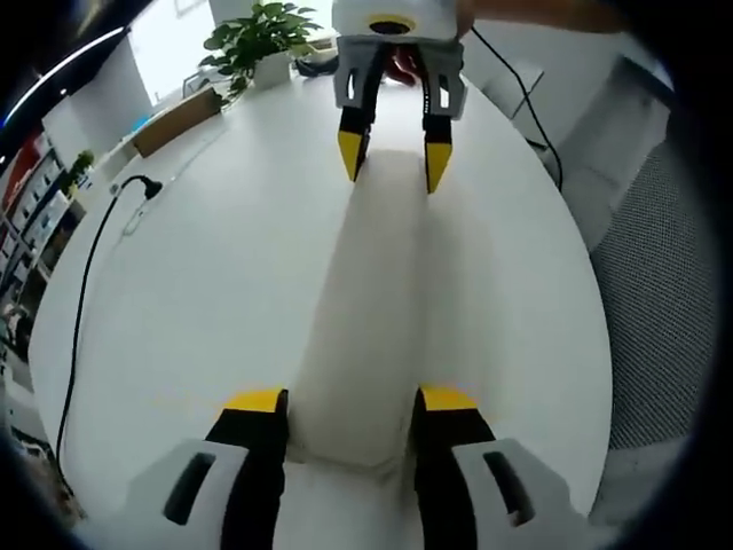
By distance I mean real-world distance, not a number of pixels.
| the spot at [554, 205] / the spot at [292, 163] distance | 30.6 cm |
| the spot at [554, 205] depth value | 19.4 cm |
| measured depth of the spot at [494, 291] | 15.0 cm |
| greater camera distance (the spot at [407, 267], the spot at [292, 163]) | the spot at [292, 163] |
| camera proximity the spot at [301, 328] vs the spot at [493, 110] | the spot at [301, 328] |
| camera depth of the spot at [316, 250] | 17.9 cm |
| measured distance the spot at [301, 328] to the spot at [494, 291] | 13.2 cm |
